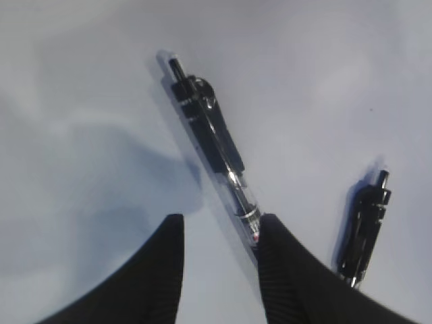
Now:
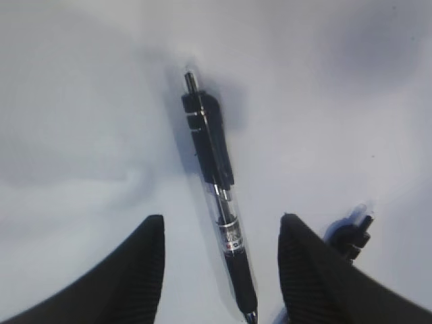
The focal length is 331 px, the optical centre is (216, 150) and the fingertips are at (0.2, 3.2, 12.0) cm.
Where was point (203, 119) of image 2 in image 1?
[199, 105]
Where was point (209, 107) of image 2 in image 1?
[202, 91]
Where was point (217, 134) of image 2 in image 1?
[215, 118]
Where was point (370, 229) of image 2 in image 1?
[386, 186]
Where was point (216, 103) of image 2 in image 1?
[208, 86]
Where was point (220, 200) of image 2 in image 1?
[235, 190]
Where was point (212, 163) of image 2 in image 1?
[217, 151]
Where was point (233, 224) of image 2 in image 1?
[254, 212]
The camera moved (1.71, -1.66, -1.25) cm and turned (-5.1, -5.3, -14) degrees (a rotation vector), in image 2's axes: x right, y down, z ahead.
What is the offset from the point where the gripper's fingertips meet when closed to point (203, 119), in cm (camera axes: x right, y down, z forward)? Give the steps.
In image 1: (199, 105)
Lens distortion: small
With the camera's turn undone = (199, 105) rotated by (5.1, 5.3, 14) degrees = (245, 76)
Shift in y = 76 - 119 = -43 px
Pixels from centre = 76 - 150 = -74 px
Depth = (focal length * move down - pixels from centre * move ahead) / shift = (331 * (-1.66) - (-74) * (-1.25)) / (-43) = (-549.46 - 92.5) / (-43) = -641.96 / (-43) = 14.9 cm
Right of the camera = (x - centre x) * depth / focal length = (203 - 216) * 14.9 / 331 = -0.6 cm
Down from the camera = (y - centre y) * depth / focal length = (119 - 150) * 14.9 / 331 = -1.4 cm
Offset = (right, down, depth) - fingertips = (-0.6, -1.4, 14.9) - (0.2, 3.2, 12.0) = (-0.8, -4.6, 2.9) cm
Would the fingertips close on that exact spot? no
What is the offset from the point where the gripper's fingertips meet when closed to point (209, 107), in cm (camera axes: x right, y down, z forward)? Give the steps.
In image 1: (202, 91)
Lens distortion: small
With the camera's turn undone = (202, 91) rotated by (5.1, 5.3, 14) degrees = (251, 62)
Shift in y = 62 - 107 = -45 px
Pixels from centre = 62 - 150 = -88 px
Depth = (focal length * move down - pixels from centre * move ahead) / shift = (331 * (-1.66) - (-88) * (-1.25)) / (-45) = (-549.46 - 110) / (-45) = -659.46 / (-45) = 14.7 cm
Right of the camera = (x - centre x) * depth / focal length = (209 - 216) * 14.7 / 331 = -0.3 cm
Down from the camera = (y - centre y) * depth / focal length = (107 - 150) * 14.7 / 331 = -1.9 cm
Offset = (right, down, depth) - fingertips = (-0.3, -1.9, 14.7) - (0.2, 3.2, 12.0) = (-0.5, -5.1, 2.7) cm
Would the fingertips close on that exact spot? no
